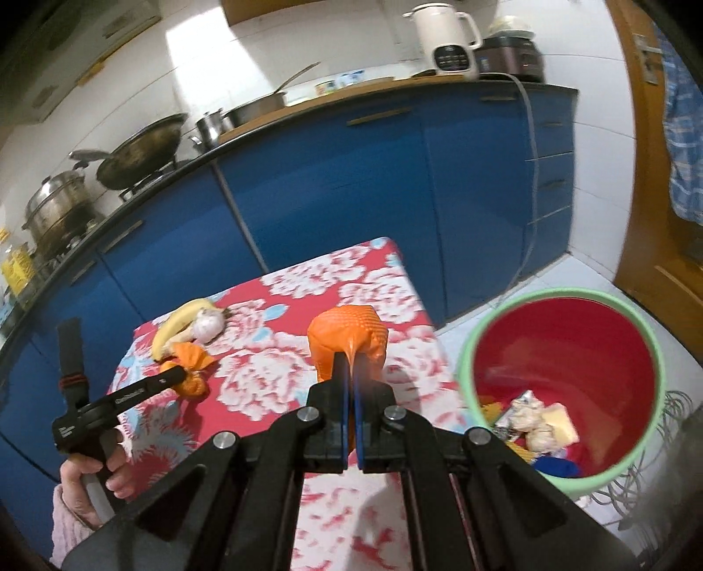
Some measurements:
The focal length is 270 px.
> Tell me the distance between the camera and the surface at <132, 182>. [centimeters]
55.1 cm
> Looking at this photo, what's the depth of the surface at <340, 429> (centimeters)?
7.5 cm
> what is the distance from camera to the surface at <480, 157> minus the distance to the surface at <439, 360>
[centimeters]
38.6 cm
